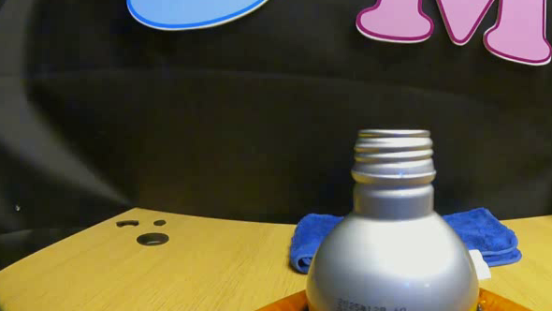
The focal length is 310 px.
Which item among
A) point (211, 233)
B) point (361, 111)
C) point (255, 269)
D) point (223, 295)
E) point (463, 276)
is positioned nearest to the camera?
point (463, 276)

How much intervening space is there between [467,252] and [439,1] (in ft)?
1.324

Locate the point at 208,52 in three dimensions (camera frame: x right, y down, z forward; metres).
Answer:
(-0.109, -0.161, 0.407)

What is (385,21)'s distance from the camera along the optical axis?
0.349 meters

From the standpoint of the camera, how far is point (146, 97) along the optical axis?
1.468 feet

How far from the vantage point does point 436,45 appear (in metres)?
0.352

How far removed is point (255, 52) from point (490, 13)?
0.356 meters

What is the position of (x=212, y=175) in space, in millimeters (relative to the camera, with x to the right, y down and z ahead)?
(-105, 36, 481)

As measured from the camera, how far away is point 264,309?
0.116 m

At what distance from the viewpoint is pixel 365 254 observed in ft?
0.273

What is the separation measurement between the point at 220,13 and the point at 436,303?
43.0 cm

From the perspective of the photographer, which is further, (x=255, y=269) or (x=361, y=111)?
(x=361, y=111)

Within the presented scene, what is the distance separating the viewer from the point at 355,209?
0.096m

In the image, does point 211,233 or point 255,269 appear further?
point 211,233

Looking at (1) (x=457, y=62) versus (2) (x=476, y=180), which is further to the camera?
(2) (x=476, y=180)

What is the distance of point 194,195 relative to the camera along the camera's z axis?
1.656 feet

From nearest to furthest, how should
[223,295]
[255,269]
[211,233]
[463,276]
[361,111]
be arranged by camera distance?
[463,276]
[223,295]
[255,269]
[361,111]
[211,233]

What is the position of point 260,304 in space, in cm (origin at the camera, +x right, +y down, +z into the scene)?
(-2.9, 16.7, 27.1)

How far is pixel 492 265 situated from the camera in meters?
0.287

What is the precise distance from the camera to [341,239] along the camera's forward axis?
0.093 m

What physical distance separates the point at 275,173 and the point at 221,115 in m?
0.129

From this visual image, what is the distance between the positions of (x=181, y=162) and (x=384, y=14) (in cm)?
39.5

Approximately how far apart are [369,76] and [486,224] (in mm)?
332
